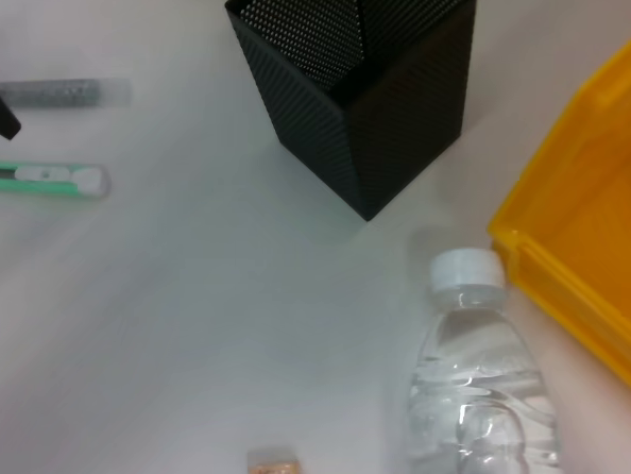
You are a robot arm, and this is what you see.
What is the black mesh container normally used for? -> It is normally used to hold pens and other stationery.
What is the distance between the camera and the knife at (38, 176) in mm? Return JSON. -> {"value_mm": 361}
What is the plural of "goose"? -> The plural of "goose" is "geese".
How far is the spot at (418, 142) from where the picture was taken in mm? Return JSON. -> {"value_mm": 304}
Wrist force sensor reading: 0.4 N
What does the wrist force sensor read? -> 0.4 N
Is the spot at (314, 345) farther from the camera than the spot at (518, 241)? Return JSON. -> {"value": true}
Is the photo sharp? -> No, the photo looks rather soft and slightly blurry.
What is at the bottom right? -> It is a clear plastic bottle with a white cap.
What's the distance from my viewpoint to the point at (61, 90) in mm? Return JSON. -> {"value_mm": 380}
